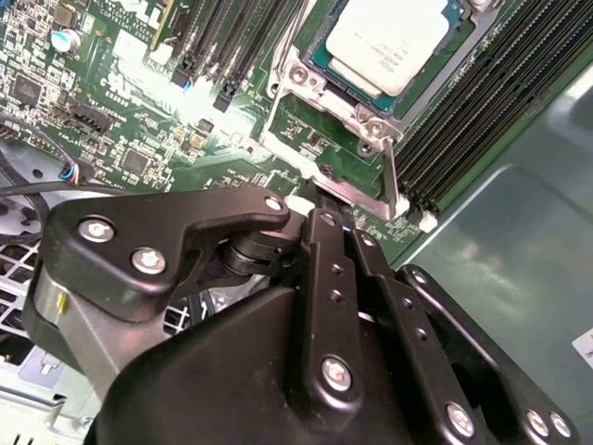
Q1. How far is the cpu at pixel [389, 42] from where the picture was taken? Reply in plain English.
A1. Looks like 6.3in.

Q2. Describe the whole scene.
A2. A black robotic gripper with silver screws reaches over a green circuit board inside a metal computer case. Near its fingertips is an open metal socket frame with a silver processor, with long black memory slots to the right. Cables and a perforated metal grille are visible at the left.

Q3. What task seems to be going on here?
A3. Working on a computer's processor socket

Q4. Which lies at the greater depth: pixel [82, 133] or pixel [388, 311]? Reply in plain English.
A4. The farther one is pixel [82, 133].

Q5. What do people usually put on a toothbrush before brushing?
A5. Toothpaste

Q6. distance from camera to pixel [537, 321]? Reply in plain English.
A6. Its depth is about 5.5in.

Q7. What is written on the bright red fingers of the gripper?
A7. The fingers are black, not red, and no writing shows on them.

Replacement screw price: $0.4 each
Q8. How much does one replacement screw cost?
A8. $0.4

